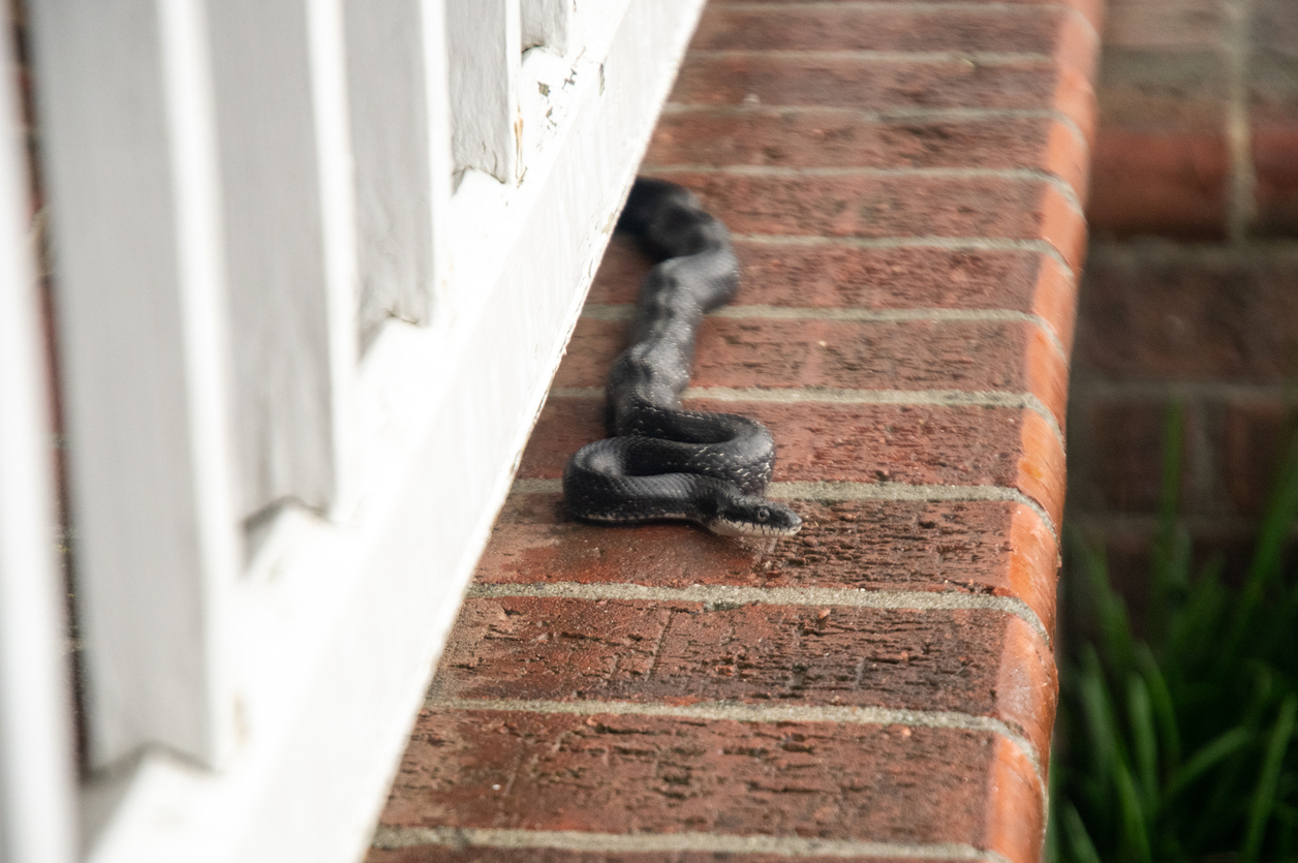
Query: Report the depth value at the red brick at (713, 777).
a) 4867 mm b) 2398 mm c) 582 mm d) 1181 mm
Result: c
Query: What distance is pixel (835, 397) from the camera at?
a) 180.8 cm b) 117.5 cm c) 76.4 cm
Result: c
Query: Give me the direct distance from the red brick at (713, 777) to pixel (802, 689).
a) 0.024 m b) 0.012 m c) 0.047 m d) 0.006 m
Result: c
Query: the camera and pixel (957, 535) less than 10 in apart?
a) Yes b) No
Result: b
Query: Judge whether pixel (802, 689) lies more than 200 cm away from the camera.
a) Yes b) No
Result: b
